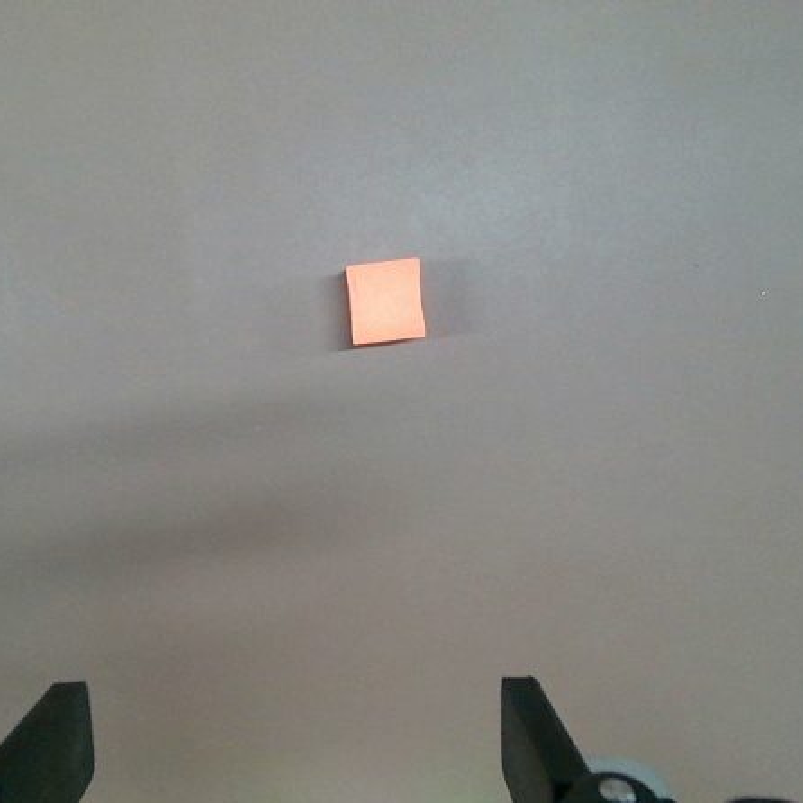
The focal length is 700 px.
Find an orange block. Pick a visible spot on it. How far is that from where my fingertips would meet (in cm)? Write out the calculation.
Where the fingertips would meet: pixel (297, 688), depth ≈ 16.4 cm
Orange block: pixel (384, 288), depth ≈ 55.8 cm
Forward = object depth - fingertip depth = 55.8 - 16.4 = 39.4 cm
Right of the fingertips ≈ 4.4 cm
Down from the fingertips ≈ -17.7 cm
Straight-line distance = √(forward² + right² + down²) = √(39.4² + 4.4² + (-17.7)²) = 43.4 cm
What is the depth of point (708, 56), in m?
0.568
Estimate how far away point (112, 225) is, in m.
0.605
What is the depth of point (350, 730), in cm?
69.7
